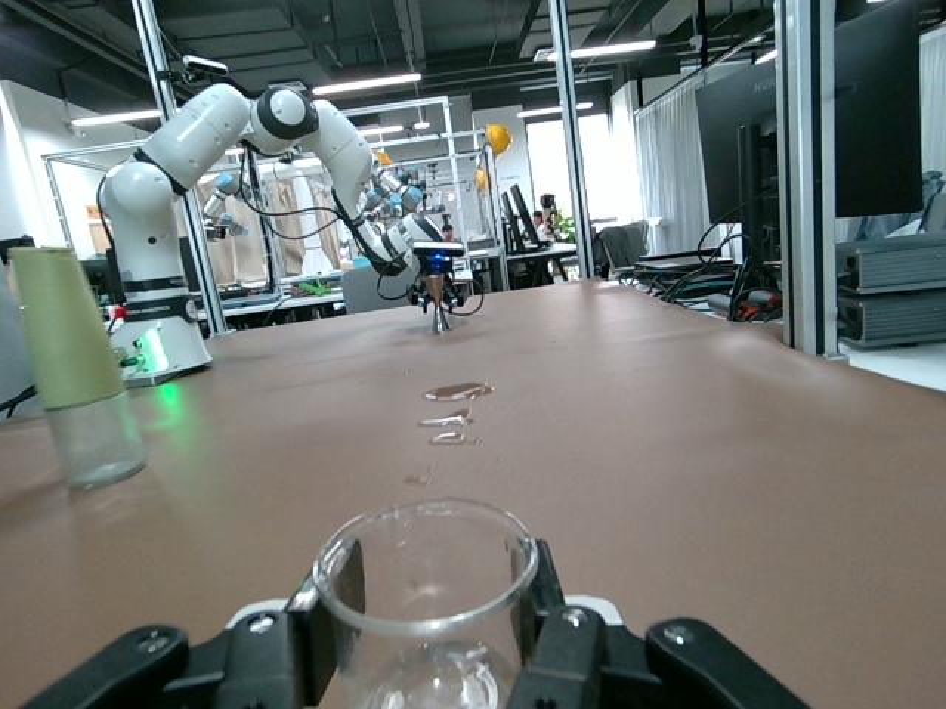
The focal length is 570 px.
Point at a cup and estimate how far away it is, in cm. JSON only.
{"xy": [429, 634], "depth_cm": 11.4}
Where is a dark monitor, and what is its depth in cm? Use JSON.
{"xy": [878, 166], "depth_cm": 93.5}
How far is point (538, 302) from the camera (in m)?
1.436
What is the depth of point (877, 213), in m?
0.959
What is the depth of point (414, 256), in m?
1.220
